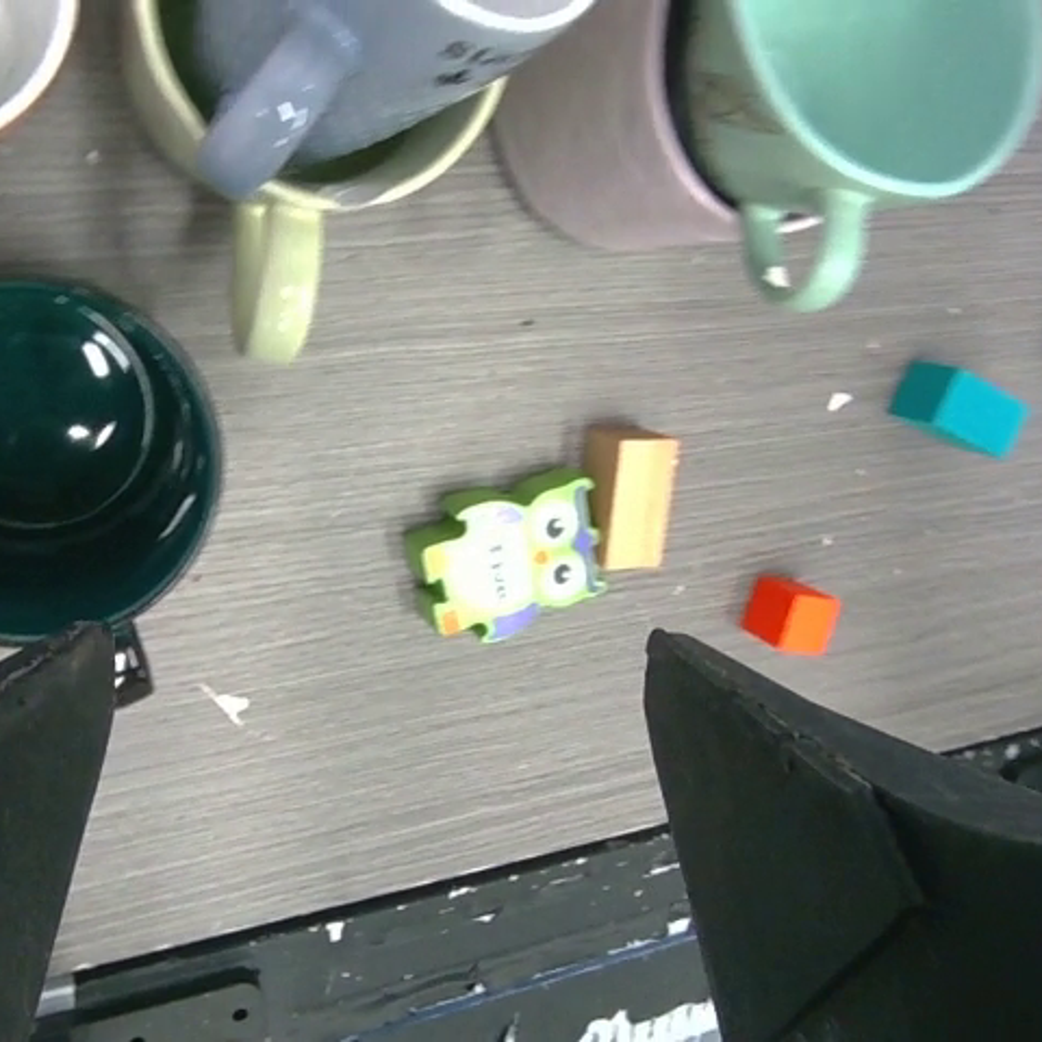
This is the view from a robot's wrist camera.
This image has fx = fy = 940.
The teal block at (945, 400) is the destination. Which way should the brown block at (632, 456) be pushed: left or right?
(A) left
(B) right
(B)
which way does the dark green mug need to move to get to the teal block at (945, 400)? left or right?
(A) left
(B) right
(B)
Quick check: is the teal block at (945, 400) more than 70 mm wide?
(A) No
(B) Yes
(A)
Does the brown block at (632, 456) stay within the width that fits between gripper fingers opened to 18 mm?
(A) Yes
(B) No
(B)
